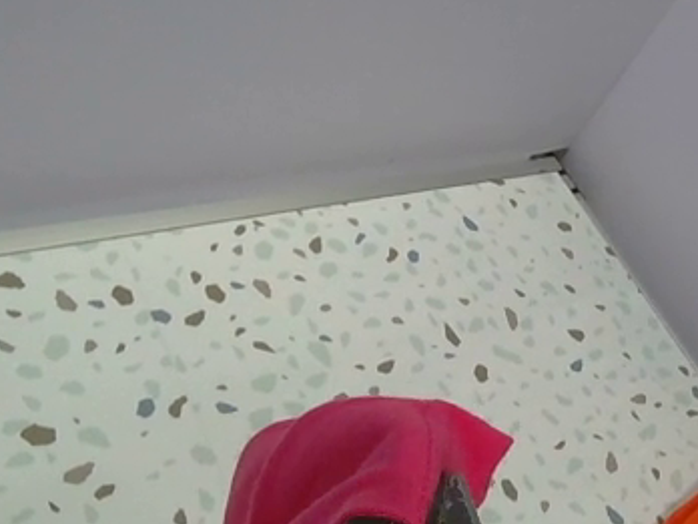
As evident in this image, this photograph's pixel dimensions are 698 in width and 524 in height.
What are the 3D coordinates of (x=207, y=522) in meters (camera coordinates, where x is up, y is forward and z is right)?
(-0.180, 0.540, -0.097)

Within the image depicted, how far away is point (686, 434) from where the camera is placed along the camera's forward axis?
0.723 m

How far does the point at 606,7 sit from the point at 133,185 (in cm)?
47.3

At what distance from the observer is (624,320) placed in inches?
31.35

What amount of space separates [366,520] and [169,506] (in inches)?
18.35

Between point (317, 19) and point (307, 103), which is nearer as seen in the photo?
point (317, 19)

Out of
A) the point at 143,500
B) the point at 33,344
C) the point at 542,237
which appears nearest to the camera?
the point at 143,500

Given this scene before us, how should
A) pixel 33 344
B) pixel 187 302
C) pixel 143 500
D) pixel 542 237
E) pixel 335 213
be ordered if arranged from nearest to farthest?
1. pixel 143 500
2. pixel 33 344
3. pixel 187 302
4. pixel 335 213
5. pixel 542 237

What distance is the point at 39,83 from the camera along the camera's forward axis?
0.563 metres

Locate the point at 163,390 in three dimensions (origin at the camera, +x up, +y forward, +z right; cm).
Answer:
(-9.6, 59.4, -13.5)

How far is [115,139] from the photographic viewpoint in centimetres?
63.2

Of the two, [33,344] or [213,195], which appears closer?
[33,344]

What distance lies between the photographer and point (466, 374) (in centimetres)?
68.8

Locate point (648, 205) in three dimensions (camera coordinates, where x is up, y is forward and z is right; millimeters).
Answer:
(66, 871, 343)

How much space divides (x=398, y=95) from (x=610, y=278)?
305 millimetres

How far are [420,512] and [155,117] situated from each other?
561mm

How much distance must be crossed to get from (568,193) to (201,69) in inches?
18.13

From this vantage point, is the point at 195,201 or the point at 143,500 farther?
the point at 195,201

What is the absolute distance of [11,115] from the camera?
57.5cm

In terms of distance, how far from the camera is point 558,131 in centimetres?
92.5

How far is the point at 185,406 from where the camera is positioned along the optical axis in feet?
1.935

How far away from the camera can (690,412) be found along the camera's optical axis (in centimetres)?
74.4

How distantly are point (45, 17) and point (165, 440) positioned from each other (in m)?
0.283
